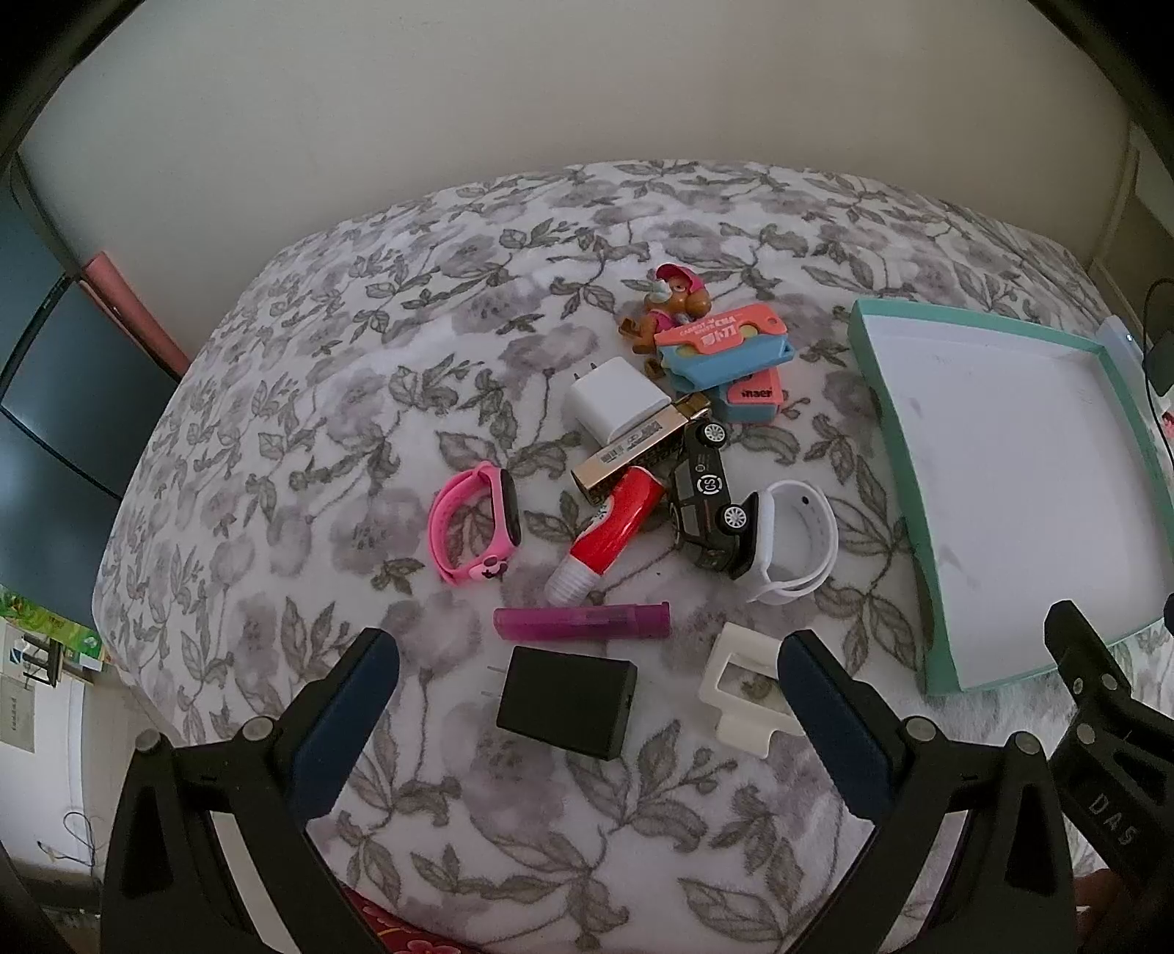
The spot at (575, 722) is 3 centimetres above the work surface.
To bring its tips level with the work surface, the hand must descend 8 centimetres.
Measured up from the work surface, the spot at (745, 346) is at 4 centimetres.
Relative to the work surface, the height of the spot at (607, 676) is 3 centimetres.
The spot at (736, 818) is 0 centimetres above the work surface.
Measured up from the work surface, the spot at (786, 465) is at 0 centimetres.
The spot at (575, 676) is 3 centimetres above the work surface.
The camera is 21 centimetres above the work surface.
